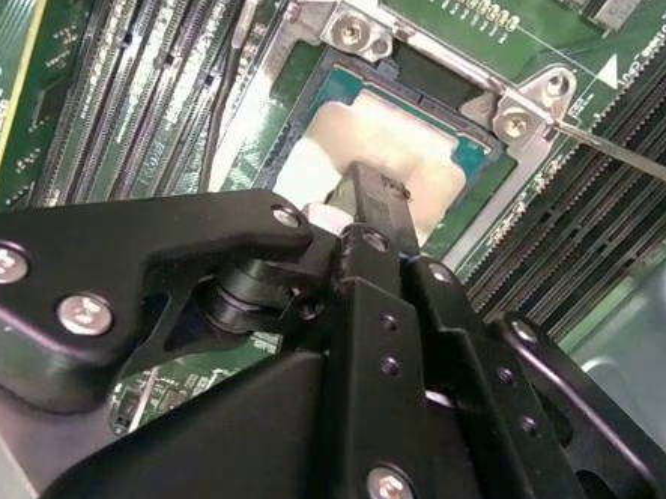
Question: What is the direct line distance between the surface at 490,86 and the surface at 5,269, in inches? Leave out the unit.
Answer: 4

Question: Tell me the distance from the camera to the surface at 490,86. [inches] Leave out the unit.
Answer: 6

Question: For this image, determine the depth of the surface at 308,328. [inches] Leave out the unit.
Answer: 4

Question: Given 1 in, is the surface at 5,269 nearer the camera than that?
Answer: no

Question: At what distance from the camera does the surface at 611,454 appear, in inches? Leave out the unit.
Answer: 4

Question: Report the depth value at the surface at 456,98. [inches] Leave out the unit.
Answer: 6

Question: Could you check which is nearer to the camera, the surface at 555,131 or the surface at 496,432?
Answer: surface at 496,432

